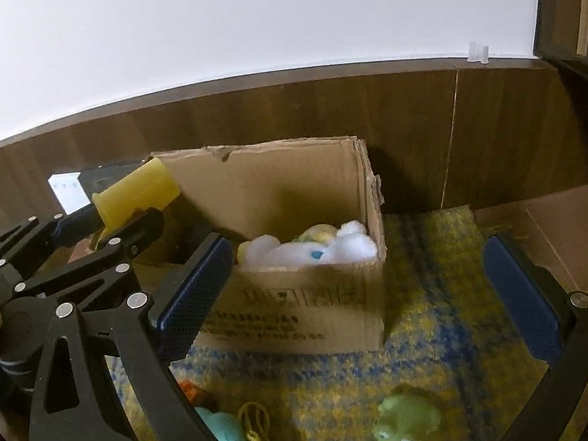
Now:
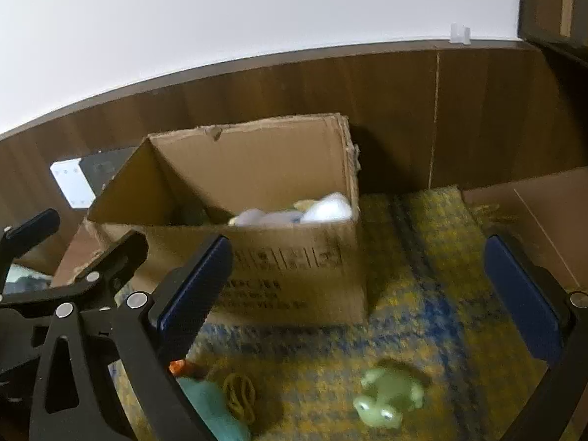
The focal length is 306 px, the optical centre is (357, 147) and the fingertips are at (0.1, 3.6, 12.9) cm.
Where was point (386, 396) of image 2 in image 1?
[405, 425]
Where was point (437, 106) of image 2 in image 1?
[453, 126]
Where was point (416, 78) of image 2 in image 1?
[433, 98]
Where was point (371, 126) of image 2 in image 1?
[385, 146]
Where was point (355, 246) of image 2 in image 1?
[380, 282]
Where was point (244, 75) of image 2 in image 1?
[255, 92]
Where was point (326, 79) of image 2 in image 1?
[341, 98]
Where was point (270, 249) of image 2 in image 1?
[291, 289]
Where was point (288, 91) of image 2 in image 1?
[301, 110]
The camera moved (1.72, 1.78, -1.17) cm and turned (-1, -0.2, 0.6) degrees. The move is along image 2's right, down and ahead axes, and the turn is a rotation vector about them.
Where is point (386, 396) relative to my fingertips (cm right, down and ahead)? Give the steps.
Same point in image 1: (405, 425)
Lens distortion: too large to triangulate
Depth ≈ 16.6 cm
Right of the camera ≈ 2.1 cm
Down from the camera ≈ 18.0 cm
Offset = (right, down, depth) - fingertips = (2.1, 18.0, 16.6) - (0.1, 3.6, 12.9) = (2.0, 14.4, 3.7) cm
Between the fingers? no
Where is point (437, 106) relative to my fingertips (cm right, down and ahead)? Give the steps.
Same point in image 1: (453, 126)
Lens distortion: too large to triangulate
Depth ≈ 34.3 cm
Right of the camera ≈ 9.3 cm
Down from the camera ≈ -4.7 cm
Offset = (right, down, depth) - fingertips = (9.3, -4.7, 34.3) - (0.1, 3.6, 12.9) = (9.2, -8.3, 21.4) cm
Between the fingers? no
